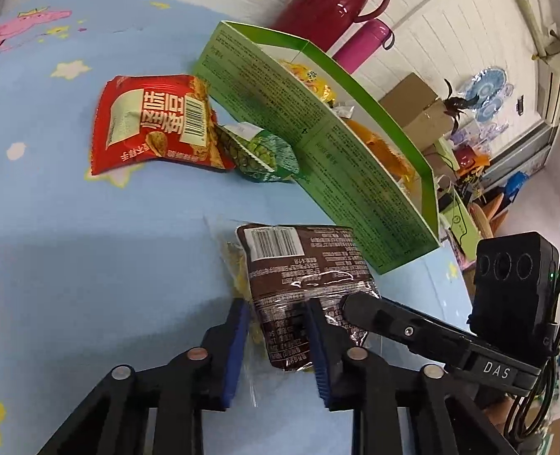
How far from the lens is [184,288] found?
0.12 m

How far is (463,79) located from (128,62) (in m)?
1.16

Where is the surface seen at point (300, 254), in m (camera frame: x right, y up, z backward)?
(0.011, -0.014, -0.135)

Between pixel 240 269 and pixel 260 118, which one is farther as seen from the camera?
pixel 260 118

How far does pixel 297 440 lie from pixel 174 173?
0.18 metres

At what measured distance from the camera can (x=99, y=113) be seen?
0.12 metres

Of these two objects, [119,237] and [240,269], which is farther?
[240,269]

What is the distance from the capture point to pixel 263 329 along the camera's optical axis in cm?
11.8

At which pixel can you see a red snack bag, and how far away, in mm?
[156,123], 131 mm

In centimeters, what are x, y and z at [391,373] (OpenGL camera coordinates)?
(3.5, -4.5, -6.5)

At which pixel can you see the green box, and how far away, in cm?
(343,164), 19.6 cm

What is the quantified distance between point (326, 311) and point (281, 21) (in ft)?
1.80

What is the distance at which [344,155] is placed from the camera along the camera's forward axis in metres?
0.19

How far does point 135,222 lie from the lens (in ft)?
0.41

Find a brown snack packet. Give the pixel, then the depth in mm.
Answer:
(297, 268), 131 mm

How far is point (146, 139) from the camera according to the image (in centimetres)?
13.4

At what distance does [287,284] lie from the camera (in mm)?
125

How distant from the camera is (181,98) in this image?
139 millimetres

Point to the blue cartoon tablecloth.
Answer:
(48, 218)

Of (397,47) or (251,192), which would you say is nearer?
(251,192)

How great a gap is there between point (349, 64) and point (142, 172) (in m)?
0.55

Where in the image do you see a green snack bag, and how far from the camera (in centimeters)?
[264, 154], 16.4 centimeters
